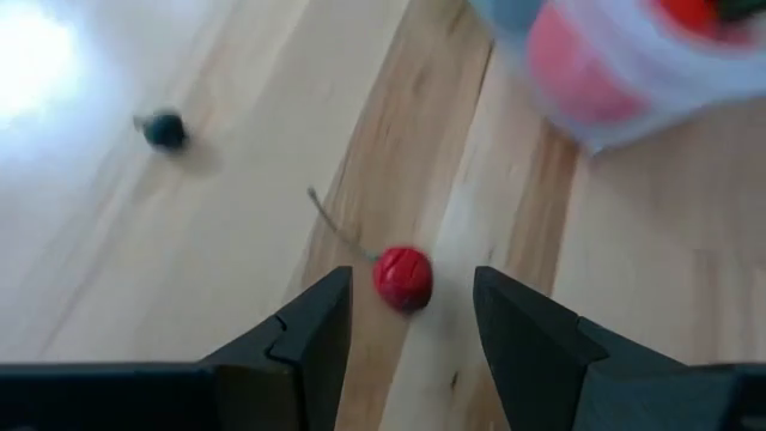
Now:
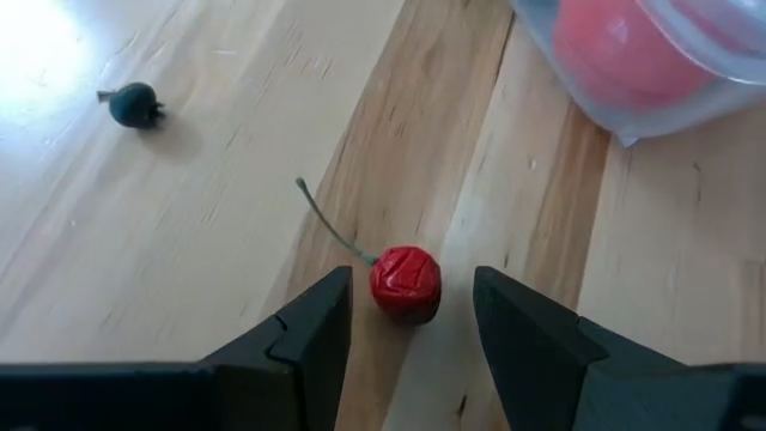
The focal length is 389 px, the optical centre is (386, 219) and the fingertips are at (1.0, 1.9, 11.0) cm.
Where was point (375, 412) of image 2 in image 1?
[380, 387]
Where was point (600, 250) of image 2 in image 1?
[571, 244]
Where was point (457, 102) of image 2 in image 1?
[445, 119]
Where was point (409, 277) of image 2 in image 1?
[405, 271]
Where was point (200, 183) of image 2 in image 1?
[222, 196]
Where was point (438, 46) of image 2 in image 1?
[427, 70]
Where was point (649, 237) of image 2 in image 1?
[613, 232]
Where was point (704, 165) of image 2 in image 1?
[658, 168]
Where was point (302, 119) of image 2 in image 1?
[308, 137]
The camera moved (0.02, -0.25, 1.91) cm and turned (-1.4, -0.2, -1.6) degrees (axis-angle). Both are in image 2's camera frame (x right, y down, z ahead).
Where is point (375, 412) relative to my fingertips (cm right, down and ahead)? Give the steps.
Same point in image 1: (380, 387)
Lens distortion: small
Without the rotation = (380, 387) rotated by (1.4, 0.2, 1.6) degrees = (377, 376)
Shift in y = 376 − 412 = -36 px
Pixels from centre = 376 − 219 = 157 px
Depth = (focal length × move down − pixels from centre × move ahead) / shift = (389 × (-0.25) − 157 × 1.91) / (-36) = (-97.25 − 299.87) / (-36) = -397.12 / (-36) = 11.0 cm
Right of the camera = (x − centre x) × depth / focal length = (375 − 386) × 11.0 / 389 = -0.3 cm
Down from the camera = (y − centre y) × depth / focal length = (412 − 219) × 11.0 / 389 = 5.5 cm
From the fingertips = (right, down, depth) − fingertips = (-0.3, 5.5, 11.0) − (1.0, 1.9, 11.0) = (-1.3, 3.6, 0.0) cm
Is that point where the fingertips would close? no
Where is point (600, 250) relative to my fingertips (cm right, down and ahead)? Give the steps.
Same point in image 1: (571, 244)
Lens distortion: small
Without the rotation = (571, 244) rotated by (1.4, 0.2, 1.6) degrees = (572, 240)
Shift in x = 572 − 600 = -28 px
Pixels from centre = 572 − 386 = 186 px
Depth = (focal length × move right − pixels from centre × move ahead) / shift = (389 × 0.02 − 186 × 1.91) / (-28) = (7.78 − 355.26) / (-28) = -347.48 / (-28) = 12.4 cm
Right of the camera = (x − centre x) × depth / focal length = (600 − 386) × 12.4 / 389 = 6.8 cm
Down from the camera = (y − centre y) × depth / focal length = (250 − 219) × 12.4 / 389 = 1.0 cm
From the fingertips = (right, down, depth) − fingertips = (6.8, 1.0, 12.4) − (1.0, 1.9, 11.0) = (5.8, -0.9, 1.4) cm
Is that point where the fingertips would close? no
